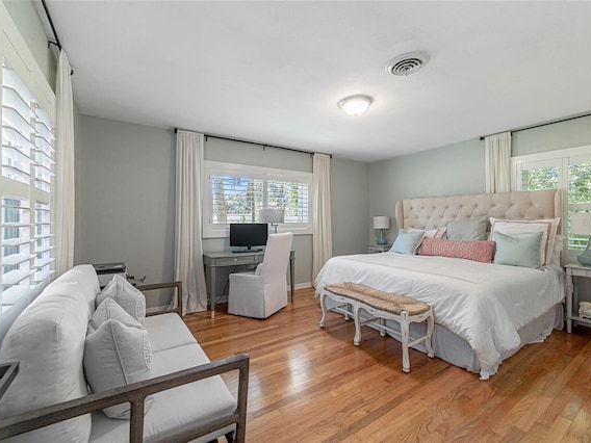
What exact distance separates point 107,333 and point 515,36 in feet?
9.75

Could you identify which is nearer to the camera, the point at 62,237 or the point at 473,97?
the point at 62,237

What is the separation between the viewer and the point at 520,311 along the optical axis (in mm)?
2511

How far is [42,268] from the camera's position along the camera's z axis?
166 cm

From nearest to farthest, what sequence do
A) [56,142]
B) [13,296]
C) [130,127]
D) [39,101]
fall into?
1. [13,296]
2. [39,101]
3. [56,142]
4. [130,127]

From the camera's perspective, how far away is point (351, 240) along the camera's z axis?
5735 mm

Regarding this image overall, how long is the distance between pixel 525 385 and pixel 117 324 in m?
2.77

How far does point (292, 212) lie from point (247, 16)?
3.42 meters

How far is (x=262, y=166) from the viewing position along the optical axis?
14.9 ft

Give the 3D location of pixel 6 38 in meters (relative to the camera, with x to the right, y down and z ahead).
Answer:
(-1.25, -0.79, 1.15)

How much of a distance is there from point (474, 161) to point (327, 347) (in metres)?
3.59

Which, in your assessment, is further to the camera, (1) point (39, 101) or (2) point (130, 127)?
(2) point (130, 127)

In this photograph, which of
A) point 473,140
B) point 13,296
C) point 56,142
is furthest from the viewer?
point 473,140

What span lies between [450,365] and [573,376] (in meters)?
0.87

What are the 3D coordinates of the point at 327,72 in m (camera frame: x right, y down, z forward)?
(0.26, -1.26, 2.33)

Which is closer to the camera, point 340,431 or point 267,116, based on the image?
point 340,431

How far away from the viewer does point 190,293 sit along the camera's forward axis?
12.3 feet

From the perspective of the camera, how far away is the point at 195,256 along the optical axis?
12.5 feet

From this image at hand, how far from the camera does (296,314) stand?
3.66 m

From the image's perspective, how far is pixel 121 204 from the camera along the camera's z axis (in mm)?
3449

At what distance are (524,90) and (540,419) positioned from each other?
108 inches

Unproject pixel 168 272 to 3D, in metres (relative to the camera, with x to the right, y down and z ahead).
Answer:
(-1.77, 0.71, 3.76)

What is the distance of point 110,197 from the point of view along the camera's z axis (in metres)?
3.38
